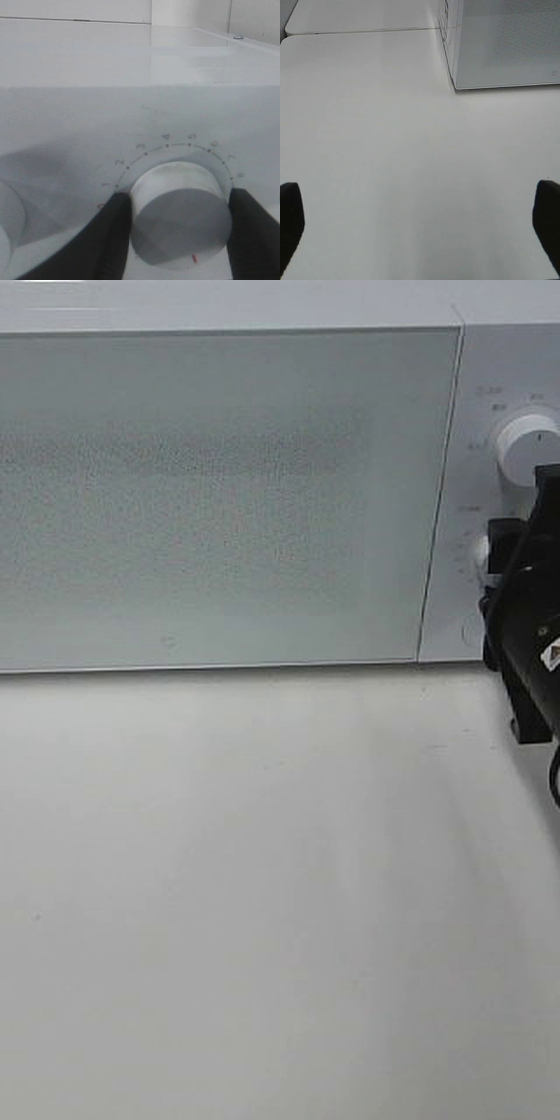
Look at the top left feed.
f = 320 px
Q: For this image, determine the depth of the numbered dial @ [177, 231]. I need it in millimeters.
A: 108 mm
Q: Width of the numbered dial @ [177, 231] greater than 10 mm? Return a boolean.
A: true
